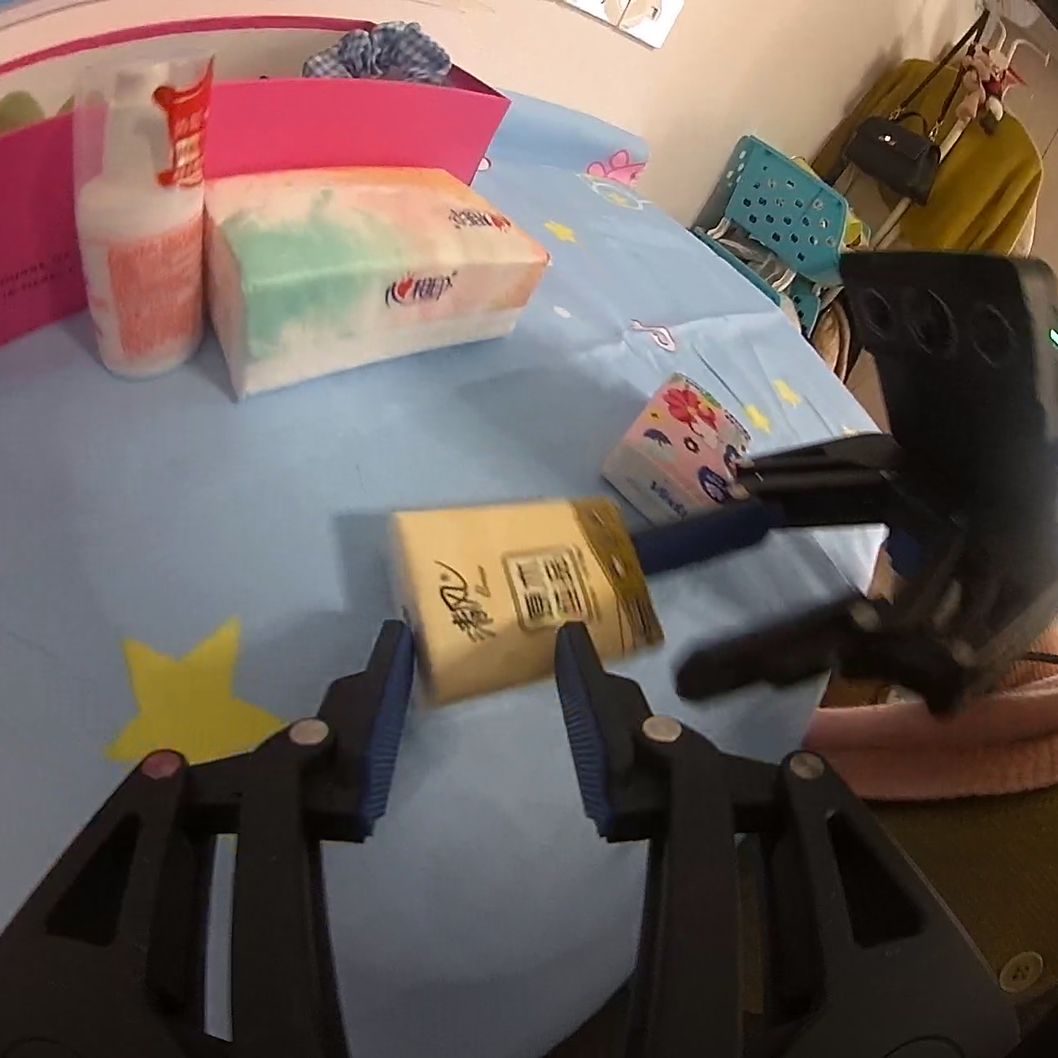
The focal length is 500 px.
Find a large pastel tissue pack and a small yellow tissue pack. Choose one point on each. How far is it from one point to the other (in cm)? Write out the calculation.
Large pastel tissue pack: pixel (372, 276), depth ≈ 14.4 cm
Small yellow tissue pack: pixel (526, 587), depth ≈ 13.0 cm
Difference across the image ≈ 10.5 cm
Depth difference = 14.4 - 13.0 = 1.4 cm
Total distance = √(difference across the image² + depth difference²) = √(10.5² + 1.4²) = 10.6 cm
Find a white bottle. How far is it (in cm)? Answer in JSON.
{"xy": [145, 237], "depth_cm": 10.7}
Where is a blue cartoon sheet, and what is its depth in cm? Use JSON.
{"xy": [176, 487], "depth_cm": 13.5}
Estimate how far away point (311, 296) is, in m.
0.14
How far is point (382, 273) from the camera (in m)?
0.15
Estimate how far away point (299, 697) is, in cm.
11.9
